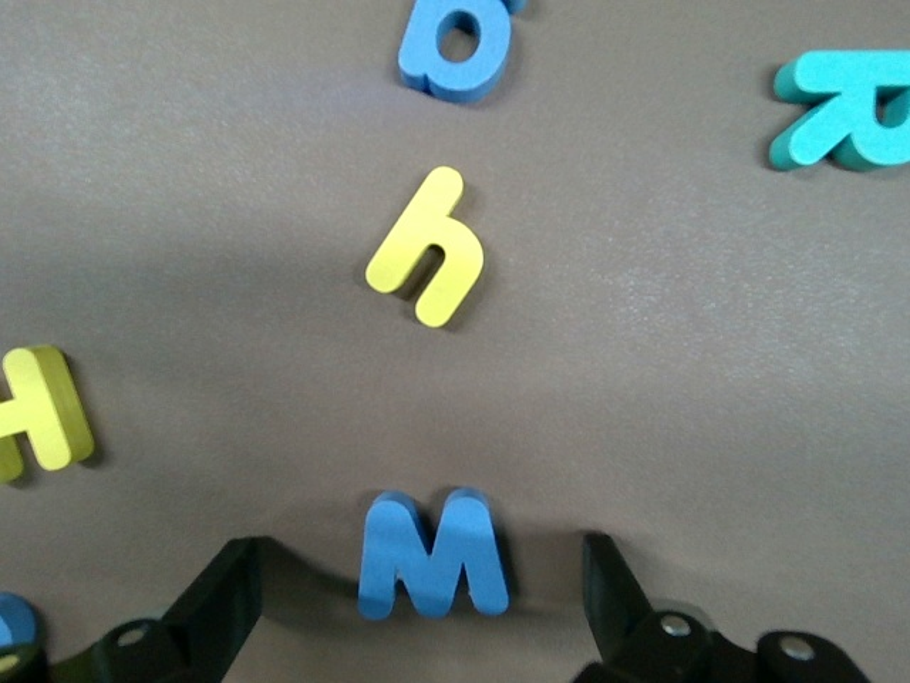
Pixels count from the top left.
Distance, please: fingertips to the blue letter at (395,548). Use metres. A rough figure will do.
0.03

